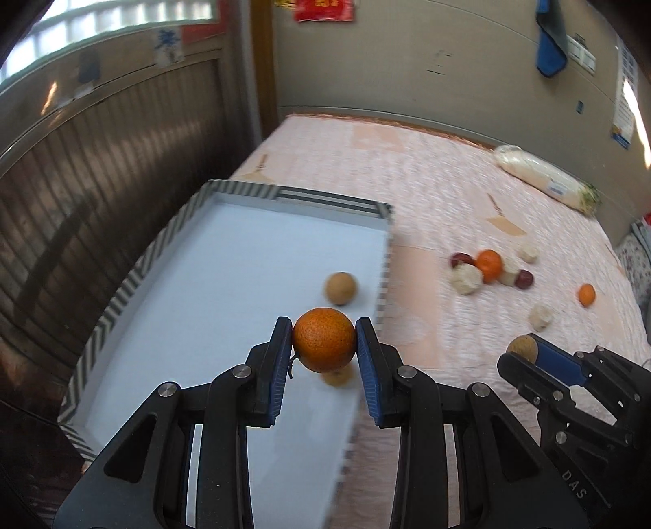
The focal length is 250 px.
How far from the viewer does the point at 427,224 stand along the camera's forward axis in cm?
28.4

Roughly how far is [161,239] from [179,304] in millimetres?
72

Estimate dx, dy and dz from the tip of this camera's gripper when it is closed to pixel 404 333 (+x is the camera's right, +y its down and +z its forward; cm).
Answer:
(6.9, 2.2, 6.5)

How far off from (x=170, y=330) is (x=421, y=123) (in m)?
0.777

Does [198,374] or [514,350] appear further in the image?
[198,374]

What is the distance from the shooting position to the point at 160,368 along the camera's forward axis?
16.7 centimetres

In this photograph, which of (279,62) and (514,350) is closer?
(514,350)

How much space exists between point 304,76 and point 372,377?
2.570 ft

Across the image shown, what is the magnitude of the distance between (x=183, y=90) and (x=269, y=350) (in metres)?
0.499

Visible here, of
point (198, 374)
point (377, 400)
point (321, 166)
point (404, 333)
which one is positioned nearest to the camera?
point (377, 400)

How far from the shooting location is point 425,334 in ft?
0.637

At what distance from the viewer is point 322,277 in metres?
0.231

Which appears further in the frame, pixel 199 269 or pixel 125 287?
pixel 199 269

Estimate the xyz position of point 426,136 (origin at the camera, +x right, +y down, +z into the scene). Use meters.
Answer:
(0.239, -0.296, 0.484)

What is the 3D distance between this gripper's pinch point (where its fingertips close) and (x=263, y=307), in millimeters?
93

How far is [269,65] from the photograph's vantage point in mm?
537

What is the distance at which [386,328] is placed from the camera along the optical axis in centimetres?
19.9

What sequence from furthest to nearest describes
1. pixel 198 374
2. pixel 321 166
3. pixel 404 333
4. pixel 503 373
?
pixel 321 166
pixel 404 333
pixel 198 374
pixel 503 373

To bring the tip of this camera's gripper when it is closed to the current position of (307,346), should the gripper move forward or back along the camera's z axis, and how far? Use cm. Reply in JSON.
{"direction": "back", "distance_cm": 2.3}

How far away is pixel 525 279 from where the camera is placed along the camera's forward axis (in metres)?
0.215

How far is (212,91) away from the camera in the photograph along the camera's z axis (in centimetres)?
41.7

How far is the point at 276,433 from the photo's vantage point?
0.144m

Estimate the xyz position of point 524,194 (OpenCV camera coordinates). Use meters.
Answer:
(0.403, -0.142, 0.362)

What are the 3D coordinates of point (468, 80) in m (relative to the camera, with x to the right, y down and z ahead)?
(0.421, -0.530, 0.477)

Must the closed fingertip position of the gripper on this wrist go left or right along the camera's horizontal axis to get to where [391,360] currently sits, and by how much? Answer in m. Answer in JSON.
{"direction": "right", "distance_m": 0.027}

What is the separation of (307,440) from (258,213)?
0.794ft

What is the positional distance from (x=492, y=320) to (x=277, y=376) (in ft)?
0.714
